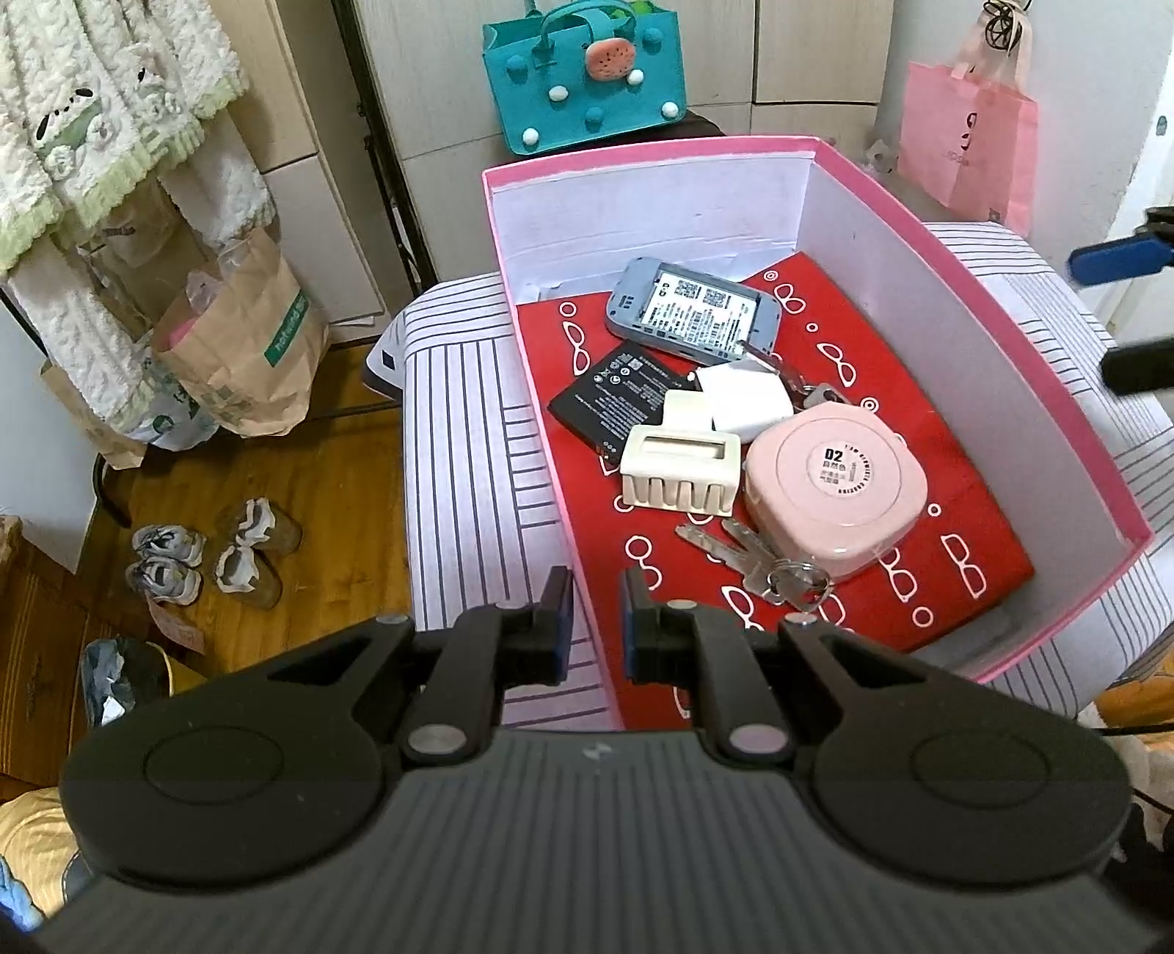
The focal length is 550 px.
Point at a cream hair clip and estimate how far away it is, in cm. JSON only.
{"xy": [679, 477], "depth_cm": 23.0}
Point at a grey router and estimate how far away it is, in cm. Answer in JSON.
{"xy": [690, 307], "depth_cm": 30.6}
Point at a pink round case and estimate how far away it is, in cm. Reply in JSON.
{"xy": [832, 496], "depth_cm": 21.0}
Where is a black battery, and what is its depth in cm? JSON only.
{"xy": [616, 393], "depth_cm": 28.5}
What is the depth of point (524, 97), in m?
0.673
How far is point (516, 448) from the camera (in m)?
0.281
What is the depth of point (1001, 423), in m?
0.198
